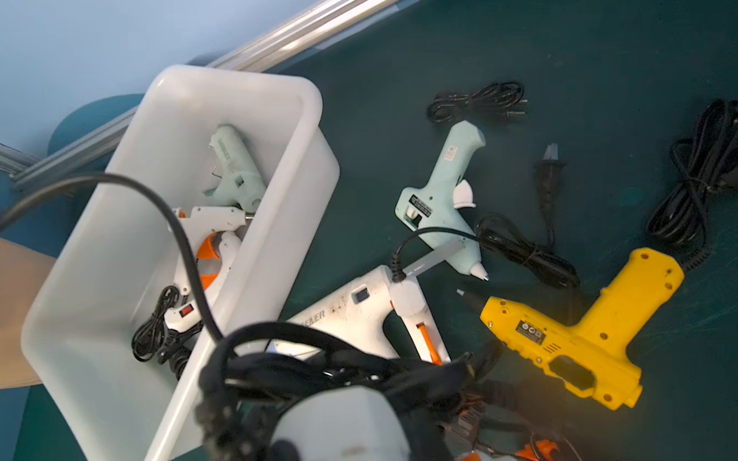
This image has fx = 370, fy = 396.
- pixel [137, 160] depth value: 0.471 meters
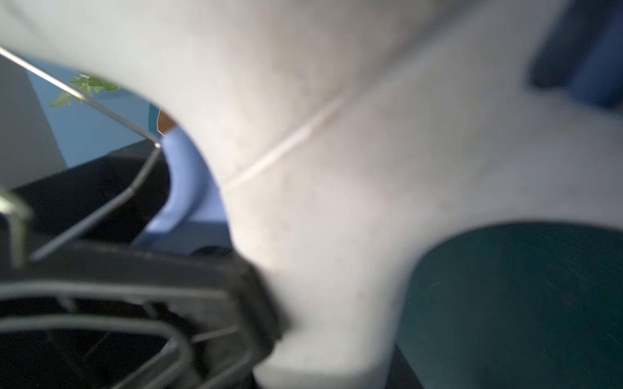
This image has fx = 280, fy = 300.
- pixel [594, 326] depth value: 0.234 meters
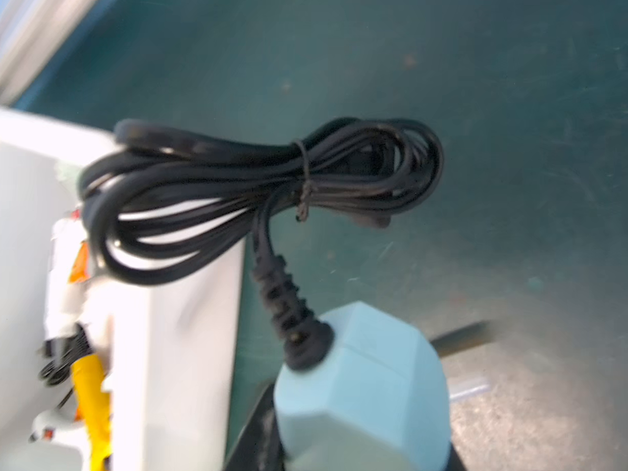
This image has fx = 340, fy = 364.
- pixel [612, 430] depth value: 0.193 meters
